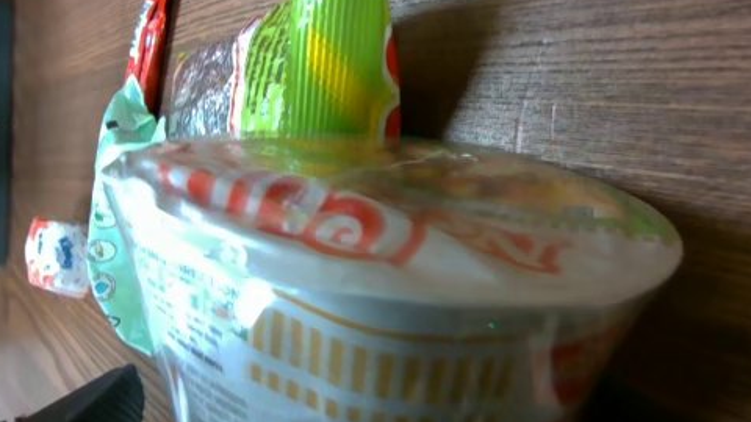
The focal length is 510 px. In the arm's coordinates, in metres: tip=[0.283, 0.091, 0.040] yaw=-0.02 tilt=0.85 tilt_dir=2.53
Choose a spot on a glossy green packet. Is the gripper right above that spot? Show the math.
Glossy green packet: pixel (298, 78)
Spot straight below the gripper: (360, 394)
Error right in the picture ≈ -0.031 m
Error up in the picture ≈ 0.066 m
Picture right, in the arm's axes = (cos(yaw), sin(yaw)) = (cos(-0.02), sin(-0.02)) = (1.000, -0.020)
Picture up, in the arm's axes = (-sin(yaw), cos(yaw)) = (0.020, 1.000)
Move = error right × picture right + error up × picture up = -0.031 × (1.000, -0.020) + 0.066 × (0.020, 1.000) = (-0.030, 0.067) m
New position = tip + move = (0.283, 0.091) + (-0.030, 0.067) = (0.253, 0.158) m
Distance to move = √((-0.030)² + 0.067²) = 0.073 m
Lined up (within 0.02 m)? 0.073 ≥ 0.02, so no
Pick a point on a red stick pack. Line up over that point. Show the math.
Red stick pack: pixel (152, 24)
Spot straight below the gripper: (360, 394)
Error right in the picture ≈ -0.206 m
Error up in the picture ≈ 0.135 m
Picture right, in the arm's axes = (cos(yaw), sin(yaw)) = (cos(-0.02), sin(-0.02)) = (1.000, -0.020)
Picture up, in the arm's axes = (-sin(yaw), cos(yaw)) = (0.020, 1.000)
Move = error right × picture right + error up × picture up = -0.206 × (1.000, -0.020) + 0.135 × (0.020, 1.000) = (-0.203, 0.139) m
New position = tip + move = (0.283, 0.091) + (-0.203, 0.139) = (0.080, 0.230) m
Distance to move = √((-0.203)² + 0.139²) = 0.246 m
Already lined up (within 0.02 m)? 0.246 ≥ 0.02, so no
